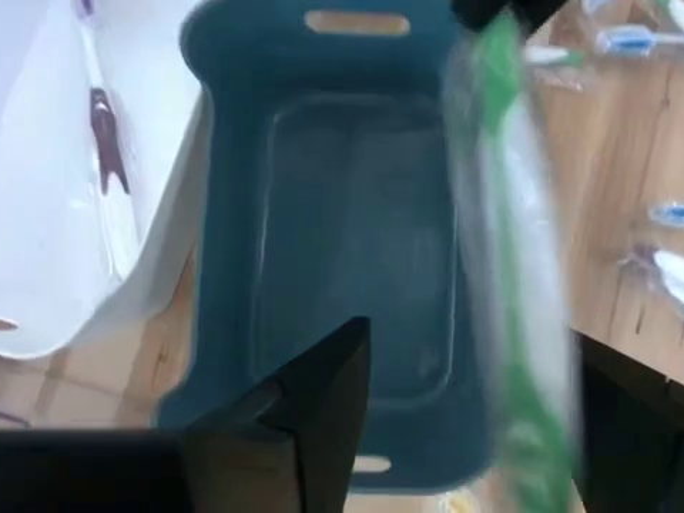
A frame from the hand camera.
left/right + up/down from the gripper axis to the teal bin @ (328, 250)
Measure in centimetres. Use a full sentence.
To line the gripper up with the teal bin @ (328, 250) in its own frame, it should move 5.8 centimetres left and 3.3 centimetres down.
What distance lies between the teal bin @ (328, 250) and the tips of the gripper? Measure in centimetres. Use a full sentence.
From the end effector fingertips to the teal bin @ (328, 250) it is 16.5 centimetres.
